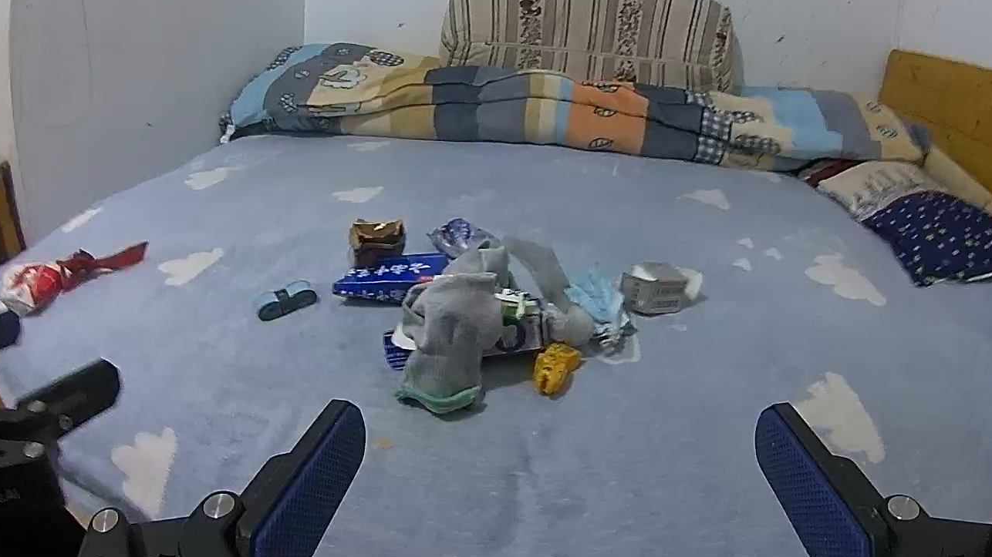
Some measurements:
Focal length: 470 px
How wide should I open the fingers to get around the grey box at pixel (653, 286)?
My estimate is 2.0 inches.
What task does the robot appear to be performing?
Tidying items on a bed
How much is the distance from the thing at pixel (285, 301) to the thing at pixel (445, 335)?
My estimate is 8.3 inches.
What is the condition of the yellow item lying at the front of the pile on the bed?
Crumpled
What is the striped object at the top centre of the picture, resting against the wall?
It is a beige and brown striped cushion.
